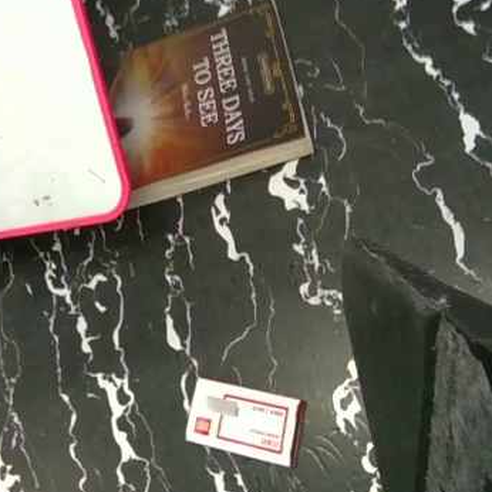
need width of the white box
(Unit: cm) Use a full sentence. From the image, the width of the white box is estimated at 3.8 centimeters.
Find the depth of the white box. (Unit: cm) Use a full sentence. The depth at the white box is 37.8 centimeters.
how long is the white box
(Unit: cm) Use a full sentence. Taking its longest dimension, the white box measures about 7.0 centimeters.
